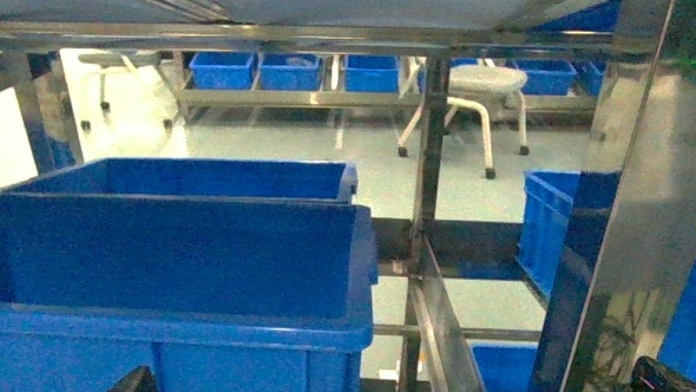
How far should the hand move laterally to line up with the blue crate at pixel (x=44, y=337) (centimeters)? 20.0 to the left
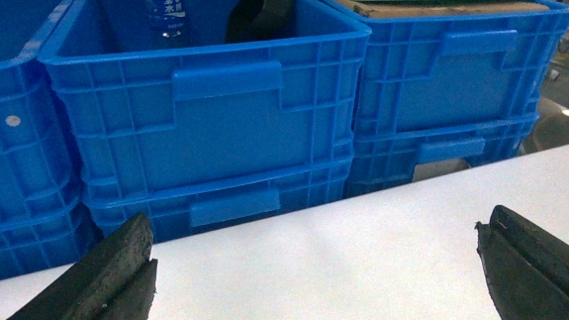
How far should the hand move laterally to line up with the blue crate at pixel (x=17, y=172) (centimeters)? 25.0 to the left
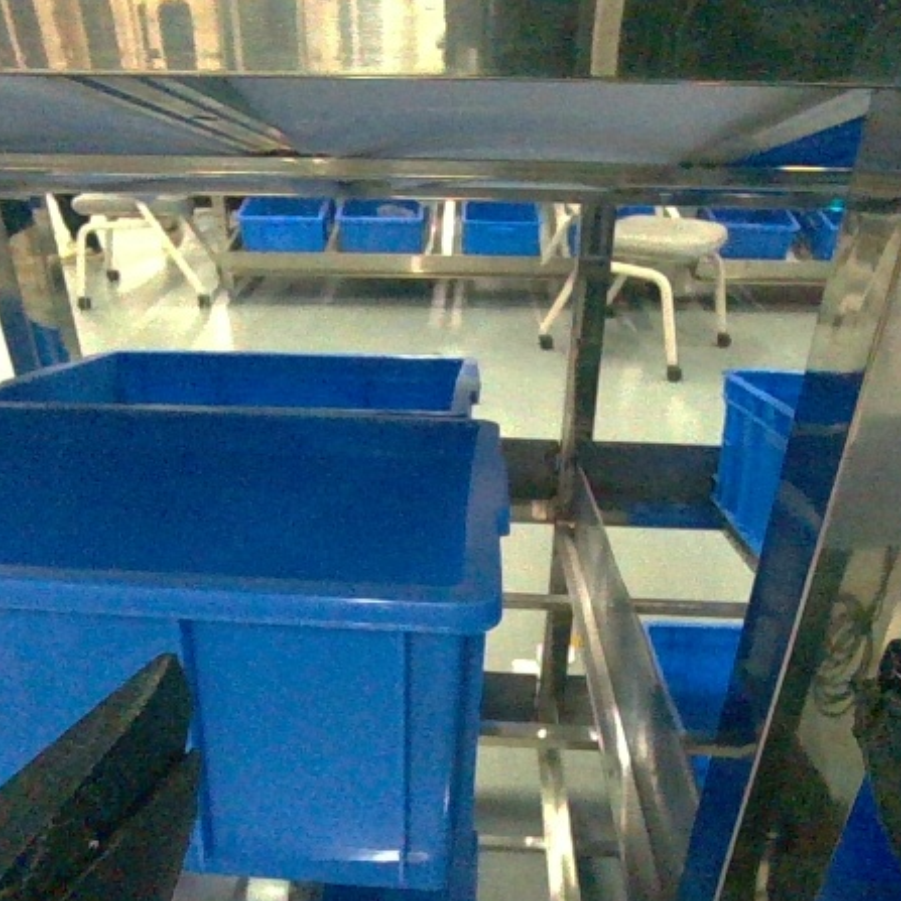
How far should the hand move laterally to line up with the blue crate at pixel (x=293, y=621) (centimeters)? 7.7 to the left
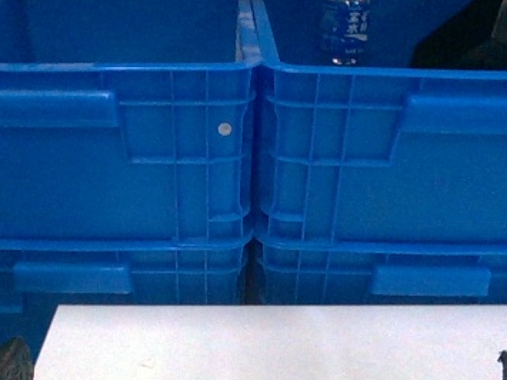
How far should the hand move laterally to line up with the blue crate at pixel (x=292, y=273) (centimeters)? 5.4 to the right
